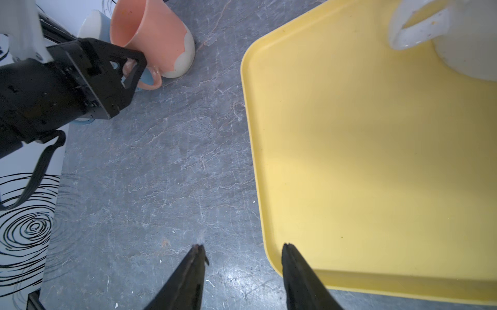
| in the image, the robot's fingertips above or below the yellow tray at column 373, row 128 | Below. |
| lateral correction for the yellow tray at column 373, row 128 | Right. |
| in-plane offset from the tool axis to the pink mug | 118 mm left, then 122 mm up. |
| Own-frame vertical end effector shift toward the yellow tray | Up. |
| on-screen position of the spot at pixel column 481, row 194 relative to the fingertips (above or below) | Above. |
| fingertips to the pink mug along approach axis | 204 mm. |
